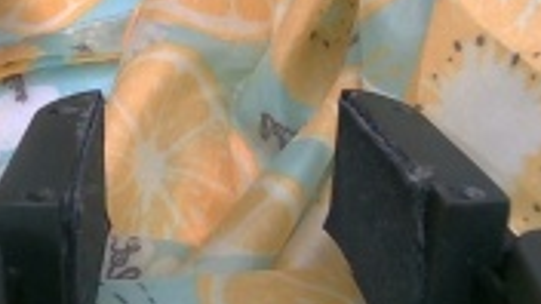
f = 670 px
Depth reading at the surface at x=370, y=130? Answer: 9.1 cm.
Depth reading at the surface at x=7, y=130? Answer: 15.7 cm.
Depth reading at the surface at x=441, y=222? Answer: 7.6 cm.
